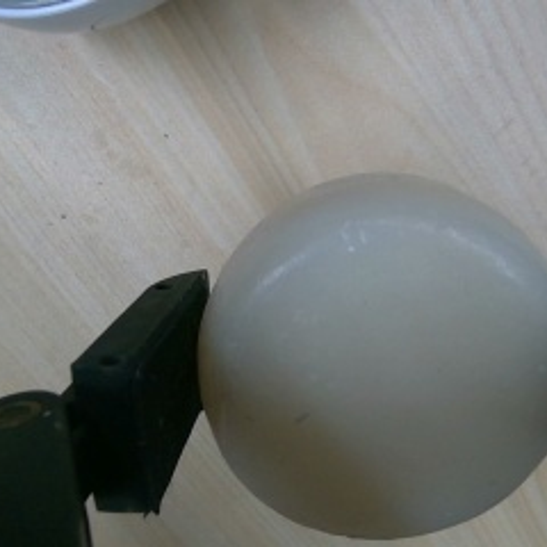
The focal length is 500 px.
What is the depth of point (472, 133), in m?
0.17
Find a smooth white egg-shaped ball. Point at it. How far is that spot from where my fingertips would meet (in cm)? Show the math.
Where the fingertips would meet: pixel (375, 302), depth ≈ 11.2 cm
Smooth white egg-shaped ball: pixel (388, 347), depth ≈ 7.6 cm
Forward = object depth - fingertip depth = 7.6 - 11.2 = -3.6 cm
Right of the fingertips ≈ -0.1 cm
Down from the fingertips ≈ 0.5 cm
Total distance = sqrt(forward^2 + right^2 + down^2) = sqrt((-3.6)^2 + (-0.1)^2 + 0.5^2) = 3.6 cm
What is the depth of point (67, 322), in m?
0.17
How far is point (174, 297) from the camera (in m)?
0.09
